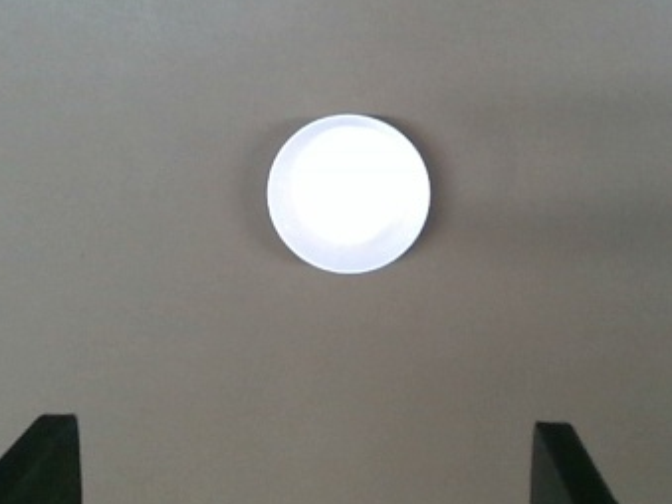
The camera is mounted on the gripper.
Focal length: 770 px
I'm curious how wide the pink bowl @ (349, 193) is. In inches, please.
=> Maybe 4.9 in.
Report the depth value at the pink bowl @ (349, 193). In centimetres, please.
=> Around 59.7 cm.
